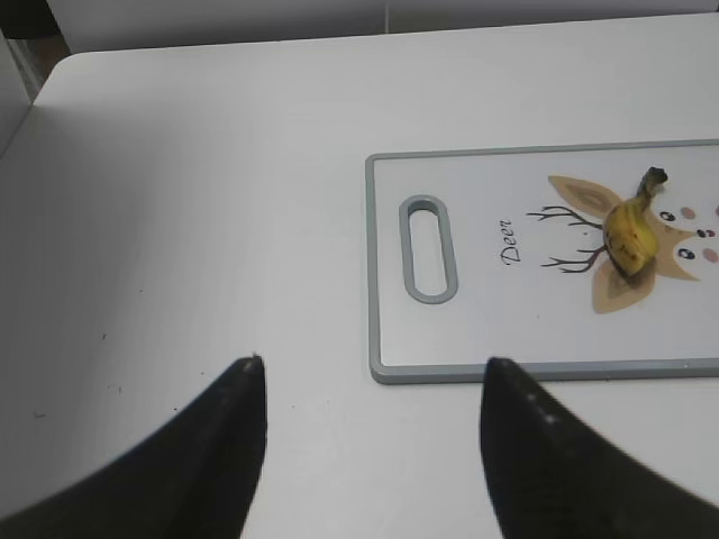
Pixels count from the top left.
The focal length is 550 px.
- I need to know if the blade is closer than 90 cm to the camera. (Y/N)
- I can't see the blade here.
